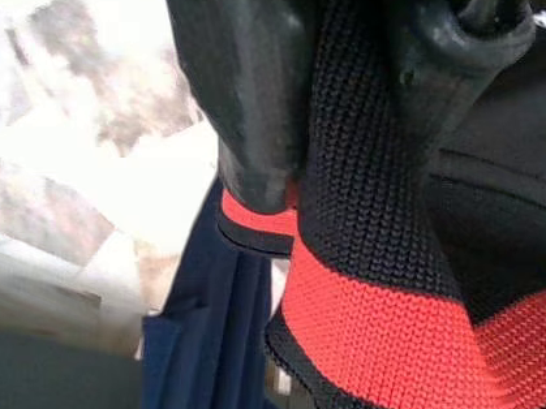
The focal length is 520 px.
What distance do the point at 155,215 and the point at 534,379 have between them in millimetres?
1195

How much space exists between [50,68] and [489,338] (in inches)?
41.00

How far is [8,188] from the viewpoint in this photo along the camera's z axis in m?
1.183

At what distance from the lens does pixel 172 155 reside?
43.09 inches

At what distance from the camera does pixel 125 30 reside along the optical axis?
0.918 metres

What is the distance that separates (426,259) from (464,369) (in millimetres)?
14

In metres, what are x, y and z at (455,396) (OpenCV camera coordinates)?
(0.022, 0.023, 0.059)

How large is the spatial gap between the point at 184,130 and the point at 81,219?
1.256 ft

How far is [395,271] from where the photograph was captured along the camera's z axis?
58 millimetres

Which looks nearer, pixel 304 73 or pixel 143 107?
pixel 304 73

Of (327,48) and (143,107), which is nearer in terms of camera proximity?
(327,48)

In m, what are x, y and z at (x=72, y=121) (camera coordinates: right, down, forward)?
(-0.395, -0.161, 1.052)

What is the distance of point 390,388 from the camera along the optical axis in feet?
0.196

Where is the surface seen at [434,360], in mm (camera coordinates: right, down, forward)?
(19, 19, 59)

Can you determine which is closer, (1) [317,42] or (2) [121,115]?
(1) [317,42]

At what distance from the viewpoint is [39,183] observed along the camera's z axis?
3.832 feet

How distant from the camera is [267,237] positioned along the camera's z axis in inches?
4.31

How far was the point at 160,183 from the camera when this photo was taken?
3.763ft

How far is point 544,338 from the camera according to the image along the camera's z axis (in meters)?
0.067

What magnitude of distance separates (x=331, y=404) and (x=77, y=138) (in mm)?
1103

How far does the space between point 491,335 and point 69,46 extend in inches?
39.50
